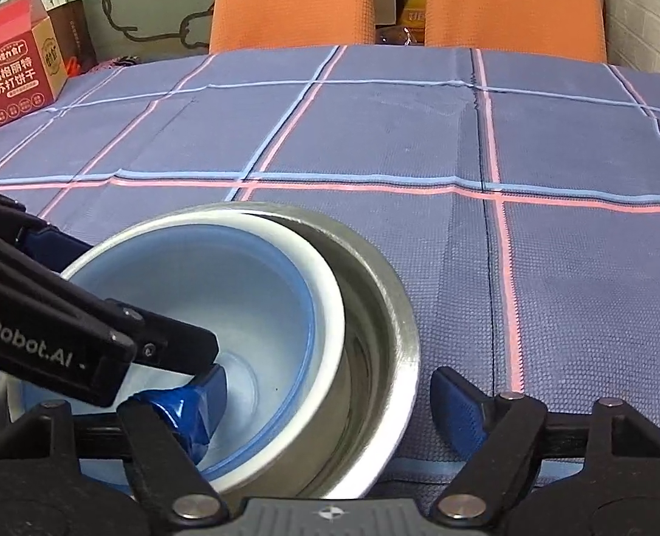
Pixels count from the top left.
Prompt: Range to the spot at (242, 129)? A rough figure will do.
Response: 0.33 metres.

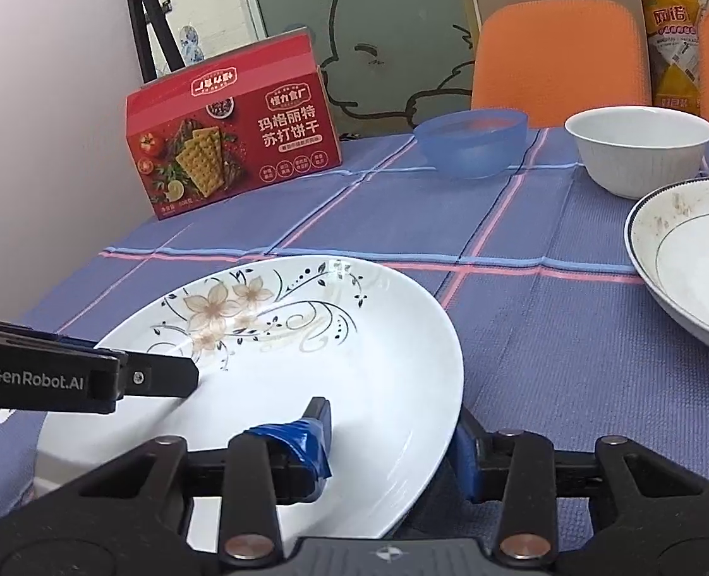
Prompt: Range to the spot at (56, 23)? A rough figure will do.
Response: 0.51 metres.

